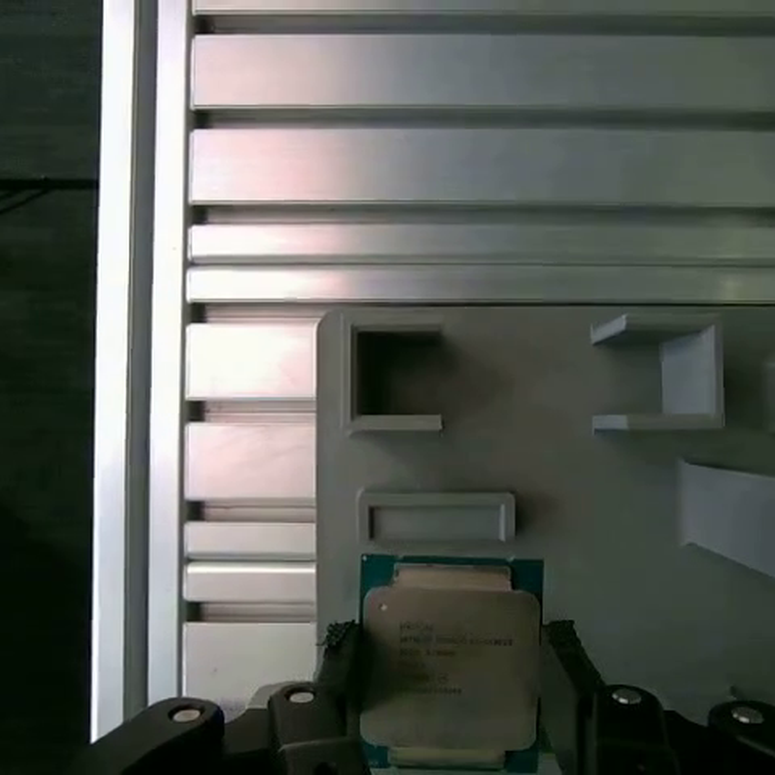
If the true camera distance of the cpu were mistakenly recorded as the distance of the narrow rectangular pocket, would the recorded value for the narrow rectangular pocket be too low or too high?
Too low.
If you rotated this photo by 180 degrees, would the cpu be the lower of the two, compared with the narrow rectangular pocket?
No.
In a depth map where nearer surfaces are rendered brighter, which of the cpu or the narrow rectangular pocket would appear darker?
The narrow rectangular pocket.
